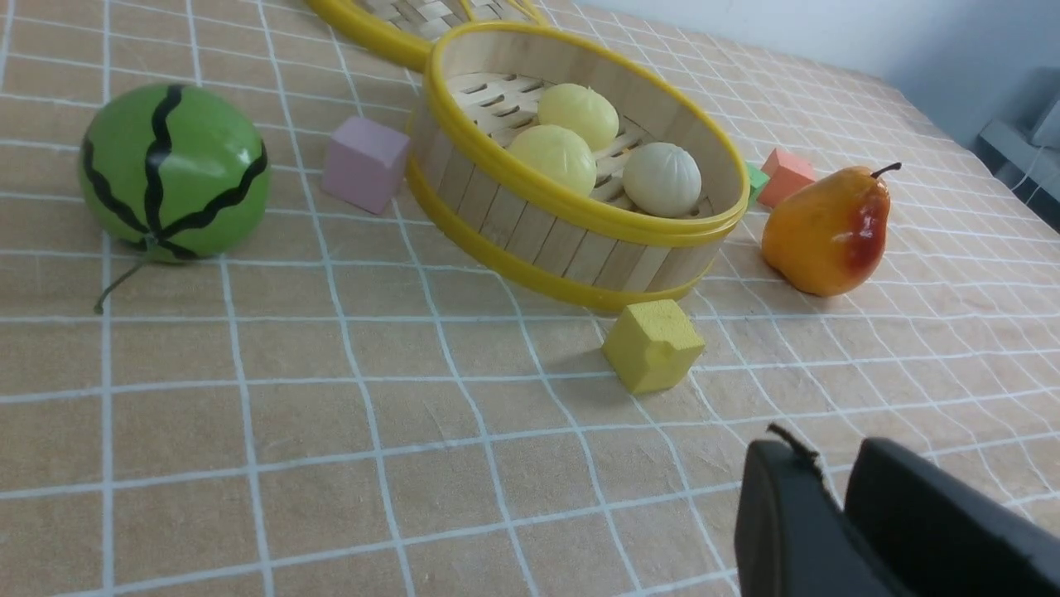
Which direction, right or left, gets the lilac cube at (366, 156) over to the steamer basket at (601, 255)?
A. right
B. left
A
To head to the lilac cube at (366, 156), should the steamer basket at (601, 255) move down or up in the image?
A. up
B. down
A
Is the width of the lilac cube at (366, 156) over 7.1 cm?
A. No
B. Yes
A
